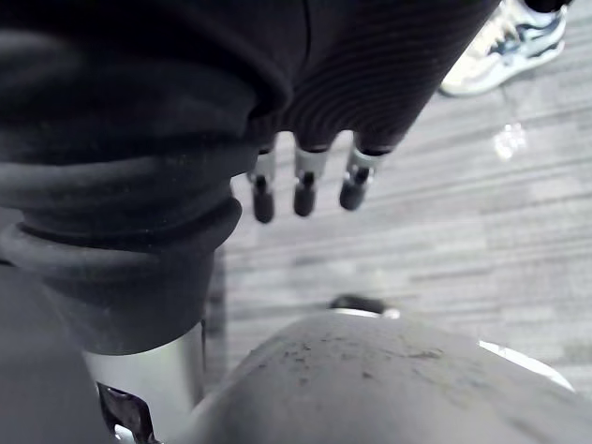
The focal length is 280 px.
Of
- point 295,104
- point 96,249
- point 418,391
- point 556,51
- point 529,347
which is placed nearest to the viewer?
point 96,249

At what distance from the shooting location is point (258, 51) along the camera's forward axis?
0.054m

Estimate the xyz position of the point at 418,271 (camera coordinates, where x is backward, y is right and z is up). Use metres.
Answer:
(-0.536, 0.231, -0.093)

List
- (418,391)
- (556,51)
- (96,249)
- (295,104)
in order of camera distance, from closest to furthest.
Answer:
(96,249), (295,104), (418,391), (556,51)

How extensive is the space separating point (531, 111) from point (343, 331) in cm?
61.5

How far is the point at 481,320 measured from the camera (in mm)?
490

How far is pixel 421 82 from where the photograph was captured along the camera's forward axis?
0.078 metres

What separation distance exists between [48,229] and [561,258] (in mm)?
646

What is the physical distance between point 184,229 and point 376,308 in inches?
21.13

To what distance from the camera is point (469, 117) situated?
22.38 inches

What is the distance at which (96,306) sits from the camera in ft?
0.229

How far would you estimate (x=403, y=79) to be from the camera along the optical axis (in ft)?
0.249

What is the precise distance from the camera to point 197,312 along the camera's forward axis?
0.297ft

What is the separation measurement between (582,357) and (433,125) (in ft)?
1.536

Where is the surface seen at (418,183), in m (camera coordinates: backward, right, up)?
(-0.570, 0.242, 0.077)

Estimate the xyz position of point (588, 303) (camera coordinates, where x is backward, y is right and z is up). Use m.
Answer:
(-0.448, 0.467, -0.131)

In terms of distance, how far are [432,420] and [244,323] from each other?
0.568 metres

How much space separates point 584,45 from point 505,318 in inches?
20.95

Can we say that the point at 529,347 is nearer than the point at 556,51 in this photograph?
Yes

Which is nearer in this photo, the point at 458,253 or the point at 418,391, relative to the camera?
the point at 418,391

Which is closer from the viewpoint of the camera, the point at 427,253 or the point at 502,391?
the point at 502,391

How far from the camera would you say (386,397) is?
108 millimetres

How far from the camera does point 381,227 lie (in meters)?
0.574
